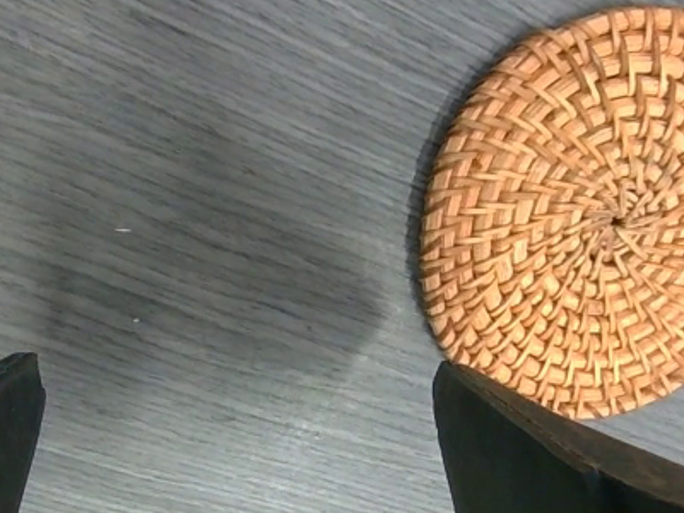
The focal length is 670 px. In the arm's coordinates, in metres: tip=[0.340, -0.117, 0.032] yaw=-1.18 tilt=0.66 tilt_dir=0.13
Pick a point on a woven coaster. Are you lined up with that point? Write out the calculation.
Woven coaster: at (609, 207)
Where the gripper would land if lowered vertically: (223, 346)
Error right in the picture ≈ 0.097 m
Error up in the picture ≈ 0.035 m
Picture right, in the arm's axes = (cos(yaw), sin(yaw)) = (cos(-1.18), sin(-1.18)) = (0.381, -0.925)
Picture up, in the arm's axes = (-sin(yaw), cos(yaw)) = (0.925, 0.381)
Move = error right × picture right + error up × picture up = 0.097 × (0.381, -0.925) + 0.035 × (0.925, 0.381) = (0.069, -0.076) m
Target = tip + move = (0.340, -0.117) + (0.069, -0.076) = (0.409, -0.193) m
Distance to move = √(0.069² + (-0.076)²) = 0.103 m
Lined up (within 0.02 m)? 0.103 ≥ 0.02, so no
